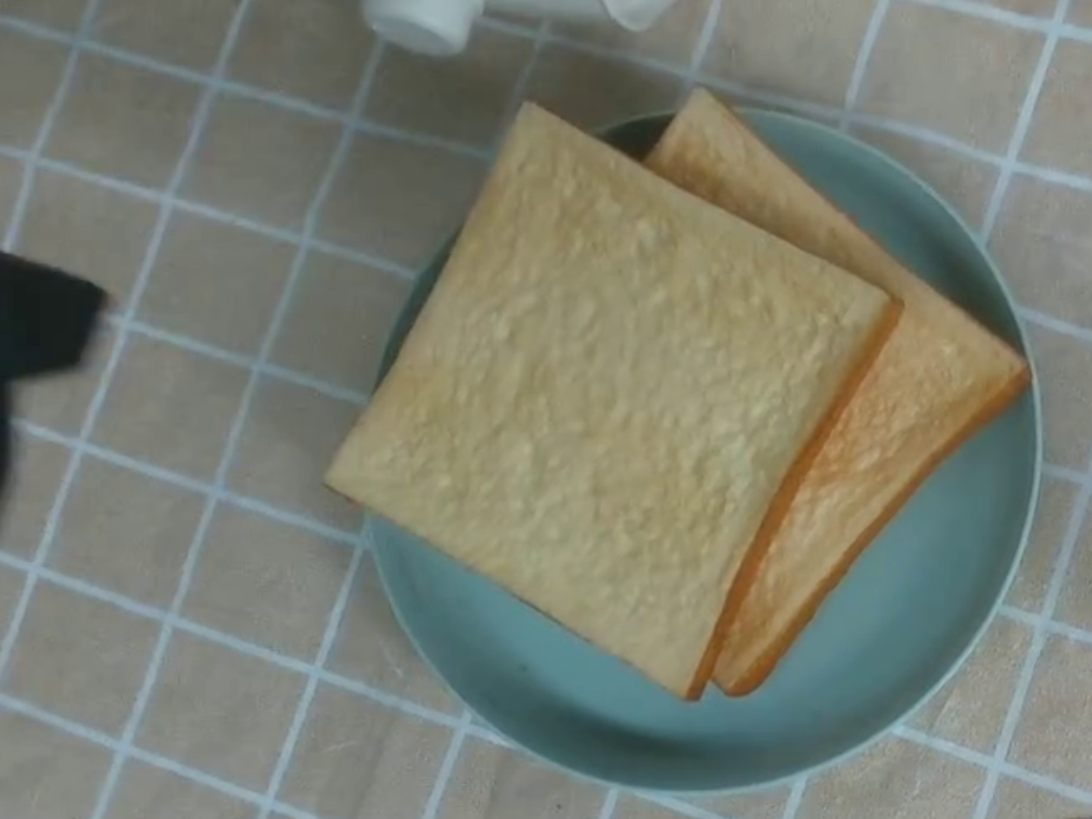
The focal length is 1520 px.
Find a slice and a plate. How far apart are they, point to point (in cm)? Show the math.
Slice: pixel (638, 348), depth: about 38.8 cm
Plate: pixel (579, 709), depth: about 42.2 cm
Difference in the image plane: about 9.7 cm
Depth difference = 42.2 - 38.8 = 3.4 cm
Distance = sqrt(difference in the image plane^2 + depth difference^2) = sqrt(9.7^2 + 3.4^2) = 10.3 cm
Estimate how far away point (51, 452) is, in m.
0.467
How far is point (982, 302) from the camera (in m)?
0.400
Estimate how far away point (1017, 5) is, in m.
0.426
